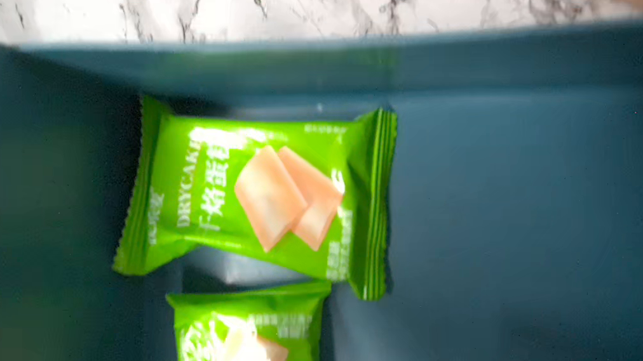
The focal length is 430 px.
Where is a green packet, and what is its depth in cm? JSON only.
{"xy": [271, 190], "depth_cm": 12.6}
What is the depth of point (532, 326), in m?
0.13
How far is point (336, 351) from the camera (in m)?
0.14
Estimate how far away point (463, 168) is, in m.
0.13
